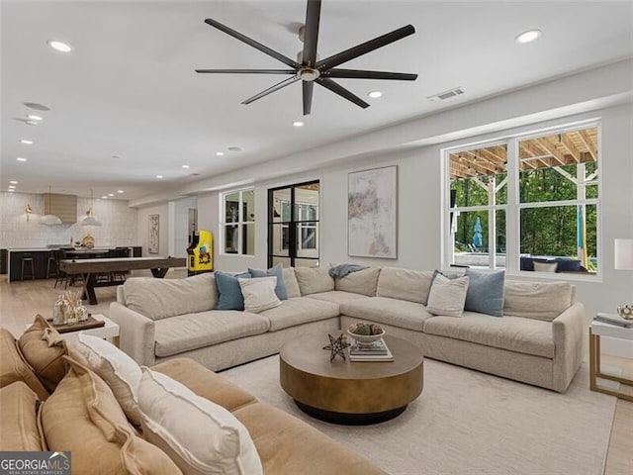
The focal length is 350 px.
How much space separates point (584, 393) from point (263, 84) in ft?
13.1

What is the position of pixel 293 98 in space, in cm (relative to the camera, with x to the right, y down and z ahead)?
(-27, -161, 408)

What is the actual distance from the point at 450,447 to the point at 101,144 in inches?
256

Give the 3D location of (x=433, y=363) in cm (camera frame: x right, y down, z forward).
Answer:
(113, 122, 340)

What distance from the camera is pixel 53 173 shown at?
27.1 ft

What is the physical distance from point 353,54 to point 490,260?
3.46 metres

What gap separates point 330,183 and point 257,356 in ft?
12.7

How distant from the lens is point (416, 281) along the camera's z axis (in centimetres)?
429

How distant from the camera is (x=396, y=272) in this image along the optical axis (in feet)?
15.0

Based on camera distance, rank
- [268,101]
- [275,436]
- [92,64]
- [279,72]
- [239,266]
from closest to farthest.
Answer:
[275,436]
[279,72]
[92,64]
[268,101]
[239,266]

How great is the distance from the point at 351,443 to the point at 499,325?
5.98 ft

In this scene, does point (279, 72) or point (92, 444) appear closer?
point (92, 444)

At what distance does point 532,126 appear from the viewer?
417cm

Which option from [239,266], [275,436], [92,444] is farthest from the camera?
[239,266]

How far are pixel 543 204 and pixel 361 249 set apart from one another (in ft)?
8.84

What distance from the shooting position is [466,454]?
2.00 m

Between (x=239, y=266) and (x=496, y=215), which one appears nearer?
(x=496, y=215)

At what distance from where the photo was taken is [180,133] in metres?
5.36

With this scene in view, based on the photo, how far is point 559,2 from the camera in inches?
95.4

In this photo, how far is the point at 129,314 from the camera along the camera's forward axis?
118 inches

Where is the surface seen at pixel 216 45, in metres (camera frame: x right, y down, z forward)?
(-0.82, -1.58, 2.90)

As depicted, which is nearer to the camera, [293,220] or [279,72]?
[279,72]

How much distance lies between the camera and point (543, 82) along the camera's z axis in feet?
12.1
